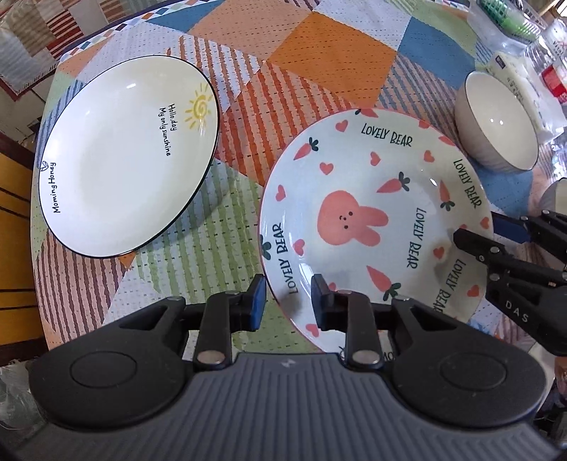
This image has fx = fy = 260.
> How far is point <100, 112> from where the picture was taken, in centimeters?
Measured from the camera, point <100, 112> is 21.3cm away.
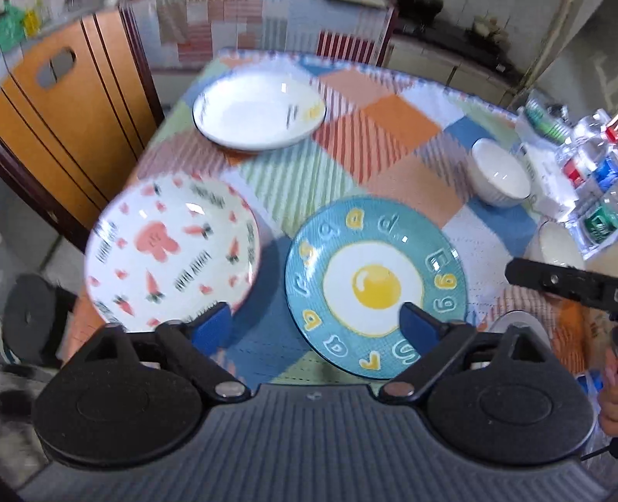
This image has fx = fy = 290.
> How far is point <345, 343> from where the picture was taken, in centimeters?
Measured from the camera, point <345, 343> is 26.7cm away.
